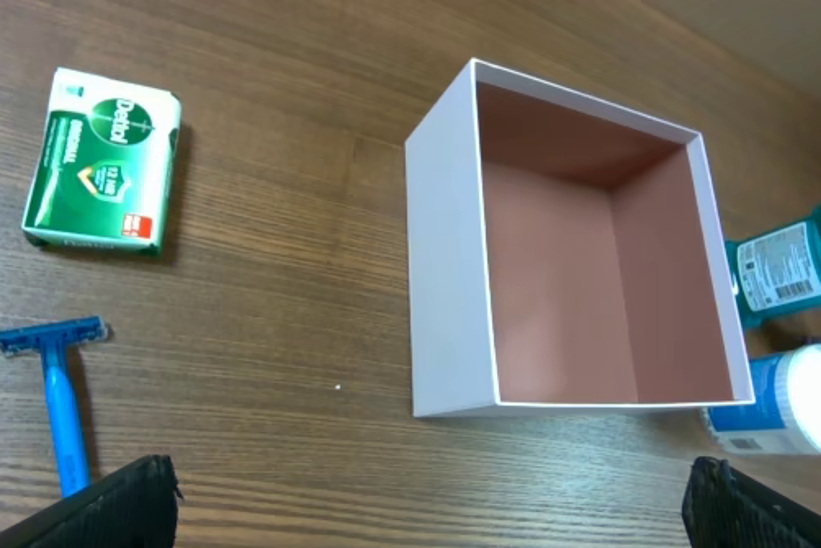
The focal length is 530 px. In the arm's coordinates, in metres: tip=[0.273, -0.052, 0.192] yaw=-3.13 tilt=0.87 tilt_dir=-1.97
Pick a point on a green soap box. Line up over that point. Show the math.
Green soap box: at (98, 193)
Where the gripper would land: (256, 472)
Gap right in the picture ≈ -0.091 m
Gap up in the picture ≈ 0.124 m
Picture right, in the arm's axes = (cos(yaw), sin(yaw)) = (cos(-3.13), sin(-3.13)) = (-1.000, -0.012)
Picture up, in the arm's axes = (-sin(yaw), cos(yaw)) = (0.012, -1.000)
Move = gap right × picture right + gap up × picture up = -0.091 × (-1.000, -0.012) + 0.124 × (0.012, -1.000) = (0.092, -0.123) m
Target = tip + move = (0.273, -0.052) + (0.092, -0.123) = (0.365, -0.175) m
Length of the move = √(0.092² + (-0.123)²) = 0.154 m
Already lined up (within 0.02 m)? 0.154 ≥ 0.02, so no
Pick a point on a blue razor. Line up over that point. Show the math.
Blue razor: at (48, 337)
Where the gripper would land: (256, 472)
Gap right in the picture ≈ -0.099 m
Gap up in the picture ≈ 0.056 m
Picture right, in the arm's axes = (cos(yaw), sin(yaw)) = (cos(-3.13), sin(-3.13)) = (-1.000, -0.012)
Picture up, in the arm's axes = (-sin(yaw), cos(yaw)) = (0.012, -1.000)
Move = gap right × picture right + gap up × picture up = -0.099 × (-1.000, -0.012) + 0.056 × (0.012, -1.000) = (0.100, -0.055) m
Target = tip + move = (0.273, -0.052) + (0.100, -0.055) = (0.373, -0.107) m
Length of the move = √(0.100² + (-0.055)²) = 0.114 m
Already lined up (within 0.02 m)? 0.114 ≥ 0.02, so no
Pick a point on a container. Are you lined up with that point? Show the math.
Container: at (803, 417)
Where the gripper would land: (256, 472)
Gap right in the picture ≈ 0.348 m
Gap up in the picture ≈ 0.037 m
Picture right, in the arm's axes = (cos(yaw), sin(yaw)) = (cos(-3.13), sin(-3.13)) = (-1.000, -0.012)
Picture up, in the arm's axes = (-sin(yaw), cos(yaw)) = (0.012, -1.000)
Move = gap right × picture right + gap up × picture up = 0.348 × (-1.000, -0.012) + 0.037 × (0.012, -1.000) = (-0.348, -0.041) m
Target = tip + move = (0.273, -0.052) + (-0.348, -0.041) = (-0.075, -0.093) m
Length of the move = √((-0.348)² + (-0.041)²) = 0.350 m
Lined up (within 0.02 m)? 0.350 ≥ 0.02, so no
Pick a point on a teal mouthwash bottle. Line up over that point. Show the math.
Teal mouthwash bottle: at (812, 264)
Where the gripper would land: (256, 472)
Gap right in the picture ≈ 0.367 m
Gap up in the picture ≈ 0.149 m
Picture right, in the arm's axes = (cos(yaw), sin(yaw)) = (cos(-3.13), sin(-3.13)) = (-1.000, -0.012)
Picture up, in the arm's axes = (-sin(yaw), cos(yaw)) = (0.012, -1.000)
Move = gap right × picture right + gap up × picture up = 0.367 × (-1.000, -0.012) + 0.149 × (0.012, -1.000) = (-0.365, -0.153) m
Target = tip + move = (0.273, -0.052) + (-0.365, -0.153) = (-0.092, -0.205) m
Length of the move = √((-0.365)² + (-0.153)²) = 0.396 m
Already lined up (within 0.02 m)? 0.396 ≥ 0.02, so no
